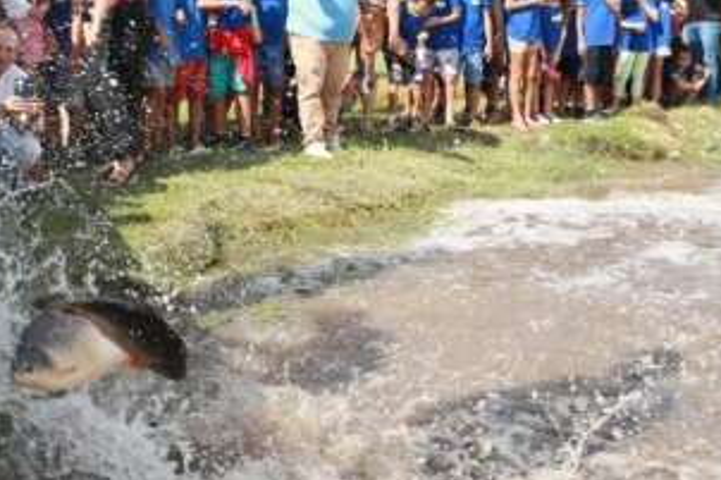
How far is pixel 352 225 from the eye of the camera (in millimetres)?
8576

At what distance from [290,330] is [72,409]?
6.09 ft

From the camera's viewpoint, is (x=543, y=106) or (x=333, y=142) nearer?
(x=333, y=142)

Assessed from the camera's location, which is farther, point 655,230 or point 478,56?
point 478,56

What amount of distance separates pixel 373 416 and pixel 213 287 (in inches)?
73.5

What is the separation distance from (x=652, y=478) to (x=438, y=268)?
2916 mm

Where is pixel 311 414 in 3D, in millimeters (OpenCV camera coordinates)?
(-195, 696, 5350)

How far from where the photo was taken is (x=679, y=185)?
10934mm

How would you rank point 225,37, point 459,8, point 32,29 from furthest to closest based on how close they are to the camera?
1. point 459,8
2. point 225,37
3. point 32,29

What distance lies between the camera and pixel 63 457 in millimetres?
4719

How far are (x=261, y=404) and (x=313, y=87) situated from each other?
4697 mm

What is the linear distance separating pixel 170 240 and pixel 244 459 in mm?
2644

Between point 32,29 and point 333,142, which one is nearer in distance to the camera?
point 32,29

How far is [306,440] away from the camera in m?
5.14

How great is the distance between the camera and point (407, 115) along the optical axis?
38.7 feet

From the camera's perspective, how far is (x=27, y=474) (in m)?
4.64

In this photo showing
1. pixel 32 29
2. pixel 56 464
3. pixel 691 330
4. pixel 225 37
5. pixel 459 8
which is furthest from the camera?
pixel 459 8

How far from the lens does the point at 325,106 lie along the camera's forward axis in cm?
1005

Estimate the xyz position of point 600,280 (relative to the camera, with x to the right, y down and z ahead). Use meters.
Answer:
(1.41, 0.24, 7.72)

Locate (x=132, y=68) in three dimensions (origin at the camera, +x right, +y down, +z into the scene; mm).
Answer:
(-1516, -1145, 8772)

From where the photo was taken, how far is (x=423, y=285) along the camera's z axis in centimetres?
739

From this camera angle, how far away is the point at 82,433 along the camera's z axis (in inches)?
186

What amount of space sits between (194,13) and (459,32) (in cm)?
309
